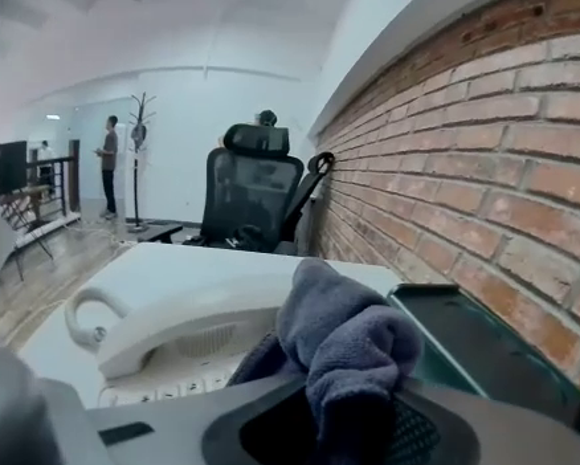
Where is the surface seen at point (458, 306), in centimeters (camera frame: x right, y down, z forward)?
(21.7, 9.1, 18.7)

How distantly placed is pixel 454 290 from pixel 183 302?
0.391 metres

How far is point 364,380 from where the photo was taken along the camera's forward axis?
0.195 ft

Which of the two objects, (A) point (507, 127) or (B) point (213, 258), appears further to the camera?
(B) point (213, 258)

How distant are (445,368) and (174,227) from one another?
3.568 feet

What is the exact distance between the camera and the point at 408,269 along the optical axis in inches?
15.58

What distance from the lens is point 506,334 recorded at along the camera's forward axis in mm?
127

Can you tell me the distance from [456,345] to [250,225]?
40.78 inches

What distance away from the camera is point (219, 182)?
110.1cm

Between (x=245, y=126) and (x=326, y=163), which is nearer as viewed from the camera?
(x=245, y=126)

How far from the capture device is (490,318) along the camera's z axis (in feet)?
0.524

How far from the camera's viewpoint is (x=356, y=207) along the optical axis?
0.804 metres

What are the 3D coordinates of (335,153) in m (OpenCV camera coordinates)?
(0.300, -0.570, 1.384)

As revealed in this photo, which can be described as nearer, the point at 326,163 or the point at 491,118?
the point at 491,118

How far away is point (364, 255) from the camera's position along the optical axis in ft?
2.130

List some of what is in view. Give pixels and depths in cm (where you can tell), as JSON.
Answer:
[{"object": "handset", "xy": [175, 322]}, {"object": "cloth", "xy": [343, 333], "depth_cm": 7.7}]

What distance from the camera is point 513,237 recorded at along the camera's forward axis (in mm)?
168

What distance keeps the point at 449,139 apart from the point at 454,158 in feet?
0.181
